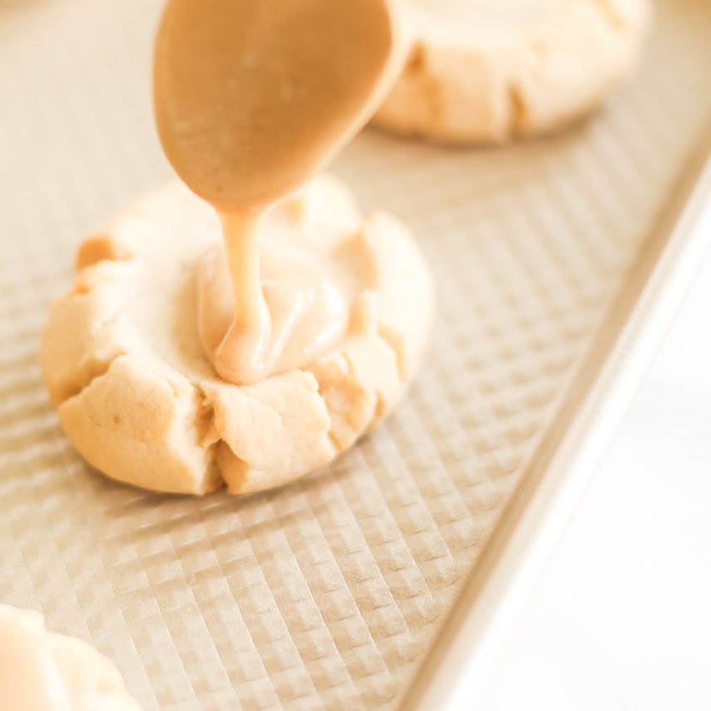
Input: How far from the camera would you say the pale golden cookie dough near x=171, y=377 is?
Output: 0.342 m.
Input: How far from the camera would you say pixel x=82, y=411 is?
Output: 0.345 m.
Input: How far from the camera would you say pixel x=690, y=630 is?
Output: 0.350 m.
Input: How far from the camera would you say pixel x=99, y=392 is?
Output: 0.343 m.
